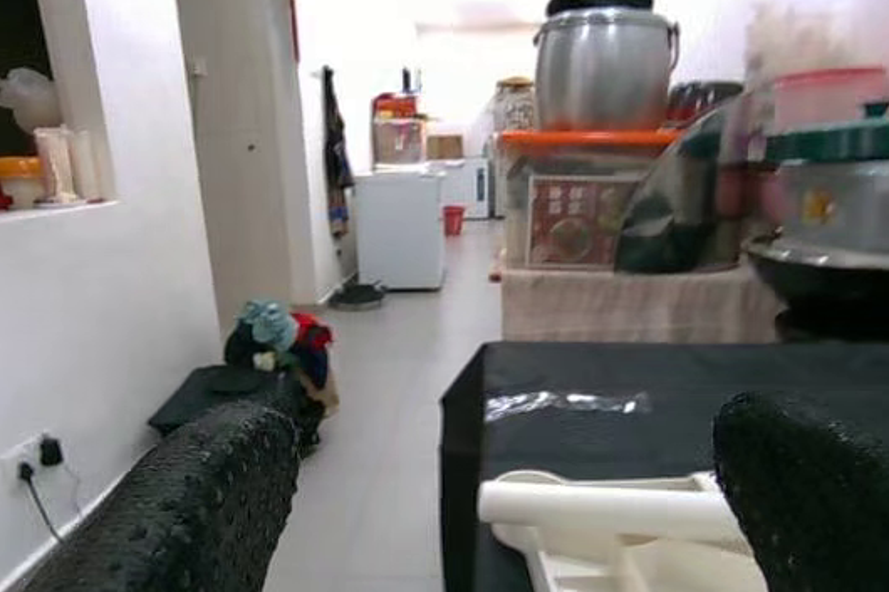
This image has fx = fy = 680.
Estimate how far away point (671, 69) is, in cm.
130.2
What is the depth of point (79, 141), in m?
1.653
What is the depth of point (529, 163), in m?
1.285
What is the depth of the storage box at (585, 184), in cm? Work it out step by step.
Physical size ≈ 24.9 cm
Edge pixels: (585, 134), (587, 268)
Size in pixels = √((587 − 585)² + (268 − 134)²) = 134 px
Distance from the camera = focal length × physical size / size in pixels = 680 × 24.9 / 134 = 126.4 cm
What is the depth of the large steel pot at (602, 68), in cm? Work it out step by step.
Physical size ≈ 25.5 cm
Edge pixels: (537, 68), (673, 68)
Size in pixels = 673 − 537 = 136 px
Distance from the camera = focal length × physical size / size in pixels = 680 × 25.5 / 136 = 127.5 cm
